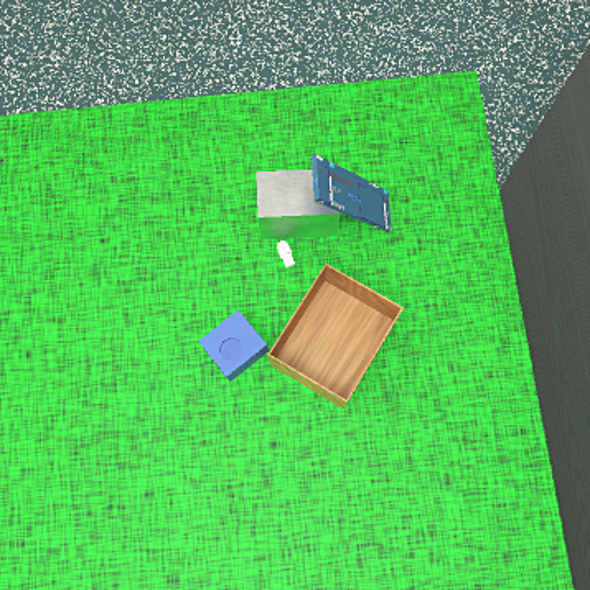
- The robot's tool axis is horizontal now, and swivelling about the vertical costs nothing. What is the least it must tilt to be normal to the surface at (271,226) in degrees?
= 0
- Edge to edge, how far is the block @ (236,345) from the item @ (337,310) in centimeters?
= 1.0
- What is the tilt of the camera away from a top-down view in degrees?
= 17
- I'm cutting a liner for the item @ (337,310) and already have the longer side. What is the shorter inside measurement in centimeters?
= 10.2
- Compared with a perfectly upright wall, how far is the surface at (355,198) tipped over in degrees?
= 42
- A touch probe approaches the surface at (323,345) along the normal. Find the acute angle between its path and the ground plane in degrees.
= 90
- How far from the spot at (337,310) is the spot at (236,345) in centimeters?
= 13.6
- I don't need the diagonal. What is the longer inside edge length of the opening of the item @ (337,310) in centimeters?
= 12.6
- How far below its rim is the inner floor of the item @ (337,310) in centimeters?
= 5.7
